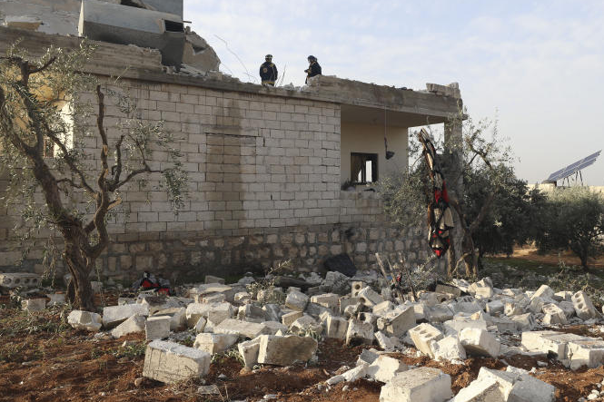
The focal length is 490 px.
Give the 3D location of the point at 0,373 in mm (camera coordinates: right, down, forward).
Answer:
(-2758, 1584, 4927)

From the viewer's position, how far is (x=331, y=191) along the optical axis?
1266cm

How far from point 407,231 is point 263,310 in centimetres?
806

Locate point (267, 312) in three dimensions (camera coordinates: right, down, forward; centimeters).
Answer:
(-44, 147, 662)

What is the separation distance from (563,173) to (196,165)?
24151 mm

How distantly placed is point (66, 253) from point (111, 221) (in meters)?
3.32

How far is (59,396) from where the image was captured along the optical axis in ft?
14.1

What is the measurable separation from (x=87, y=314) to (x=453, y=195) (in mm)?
8936

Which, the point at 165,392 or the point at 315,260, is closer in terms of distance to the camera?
the point at 165,392

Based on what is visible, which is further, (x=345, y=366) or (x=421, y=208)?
(x=421, y=208)

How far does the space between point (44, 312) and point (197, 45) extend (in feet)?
40.2

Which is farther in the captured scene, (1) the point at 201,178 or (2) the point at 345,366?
(1) the point at 201,178

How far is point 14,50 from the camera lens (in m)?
8.65

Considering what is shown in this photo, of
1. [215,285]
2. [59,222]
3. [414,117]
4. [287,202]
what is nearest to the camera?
[59,222]

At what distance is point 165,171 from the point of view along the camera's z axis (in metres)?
7.74

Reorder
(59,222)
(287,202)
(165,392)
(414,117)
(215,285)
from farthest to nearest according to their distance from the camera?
(414,117)
(287,202)
(215,285)
(59,222)
(165,392)

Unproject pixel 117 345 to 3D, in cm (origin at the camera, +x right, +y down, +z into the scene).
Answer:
(-199, 157, 569)

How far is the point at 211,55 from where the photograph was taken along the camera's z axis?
56.5ft

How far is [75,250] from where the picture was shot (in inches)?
275

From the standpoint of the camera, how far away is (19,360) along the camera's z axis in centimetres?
530

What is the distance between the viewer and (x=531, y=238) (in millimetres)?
17870

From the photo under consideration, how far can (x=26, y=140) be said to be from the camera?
7173 millimetres

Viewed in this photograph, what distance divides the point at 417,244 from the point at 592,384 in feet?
33.4
